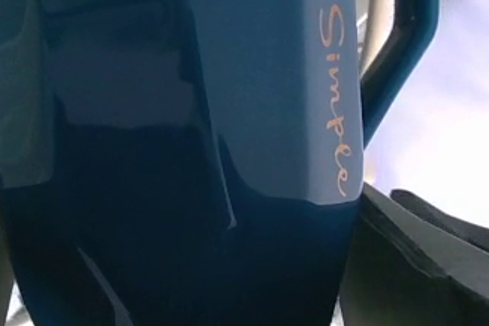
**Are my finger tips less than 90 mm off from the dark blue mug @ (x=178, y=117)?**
Yes.

